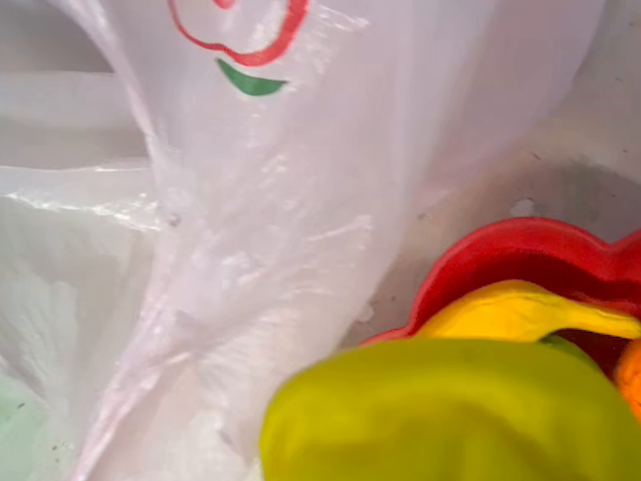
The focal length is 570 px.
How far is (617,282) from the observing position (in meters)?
0.222

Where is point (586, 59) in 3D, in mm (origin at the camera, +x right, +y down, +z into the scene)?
(134, -85, 262)

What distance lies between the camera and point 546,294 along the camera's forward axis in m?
0.211

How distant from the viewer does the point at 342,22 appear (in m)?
0.165

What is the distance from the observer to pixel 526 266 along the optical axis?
23.0 cm

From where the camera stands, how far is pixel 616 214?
0.835 ft

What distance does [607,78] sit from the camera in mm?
258

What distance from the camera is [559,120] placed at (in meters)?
0.265

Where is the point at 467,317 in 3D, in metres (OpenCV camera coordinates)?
(0.057, 0.027, 0.212)

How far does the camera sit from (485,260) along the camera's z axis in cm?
23.0

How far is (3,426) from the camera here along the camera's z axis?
14.00 inches
